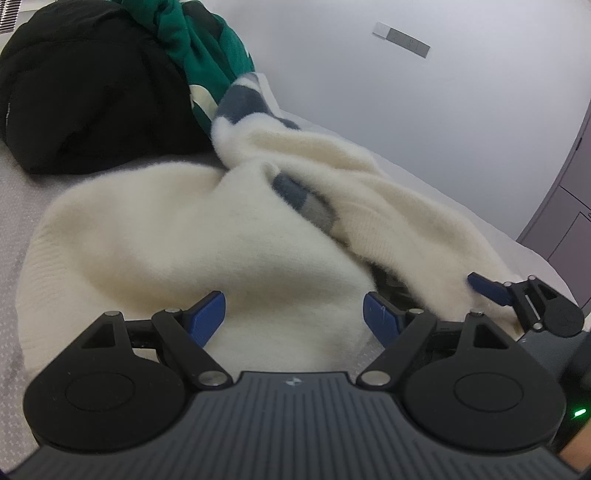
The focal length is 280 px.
<question>Of pixel (89, 312) and pixel (286, 50), which lies nearer to the camera?</question>
<answer>Pixel (89, 312)</answer>
<question>How far away from the viewer does pixel (430, 131) sit? (in m) Round it.</question>
<answer>1.3m</answer>
<question>What distance separates pixel (463, 125) from the camera? (in m) Round it.</question>
<answer>1.3m</answer>
